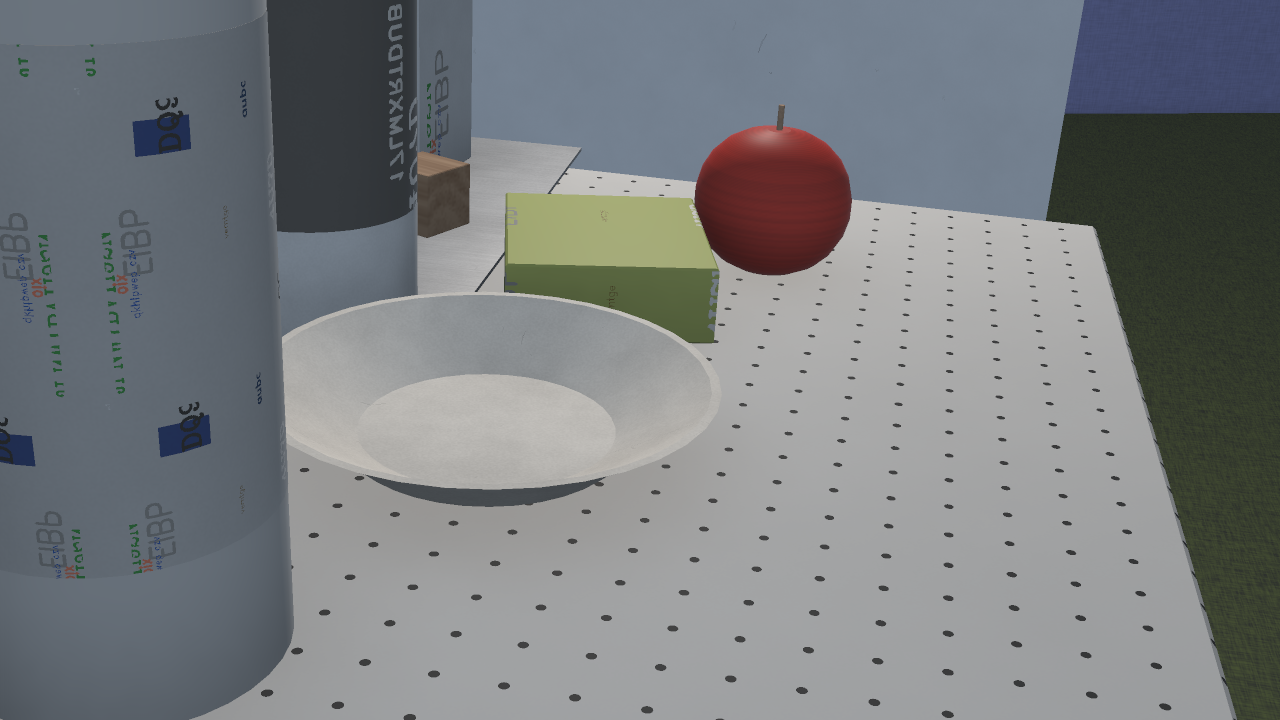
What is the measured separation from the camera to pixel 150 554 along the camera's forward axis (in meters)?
0.306

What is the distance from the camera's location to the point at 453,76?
698 millimetres

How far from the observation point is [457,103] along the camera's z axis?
708 millimetres

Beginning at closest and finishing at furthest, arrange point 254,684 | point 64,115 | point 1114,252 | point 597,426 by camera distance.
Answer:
point 64,115 → point 254,684 → point 597,426 → point 1114,252

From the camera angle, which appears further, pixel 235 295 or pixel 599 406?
pixel 599 406

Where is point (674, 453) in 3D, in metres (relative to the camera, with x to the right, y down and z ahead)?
(0.011, 0.029, 0.458)

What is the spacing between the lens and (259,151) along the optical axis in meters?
0.300

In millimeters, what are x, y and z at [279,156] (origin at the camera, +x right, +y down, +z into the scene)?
(-120, -68, 490)

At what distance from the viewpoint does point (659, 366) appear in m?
0.475

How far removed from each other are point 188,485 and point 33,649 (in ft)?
0.163

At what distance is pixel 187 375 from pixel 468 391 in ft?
0.604

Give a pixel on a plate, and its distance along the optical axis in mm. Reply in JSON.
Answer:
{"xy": [491, 394], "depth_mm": 476}

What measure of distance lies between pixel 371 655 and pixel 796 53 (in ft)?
2.432

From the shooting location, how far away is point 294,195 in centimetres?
49.5

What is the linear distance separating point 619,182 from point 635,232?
0.538ft

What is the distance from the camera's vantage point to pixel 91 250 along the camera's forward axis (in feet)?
0.907

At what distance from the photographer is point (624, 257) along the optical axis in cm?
53.3

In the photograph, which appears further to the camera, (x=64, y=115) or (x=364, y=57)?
(x=364, y=57)
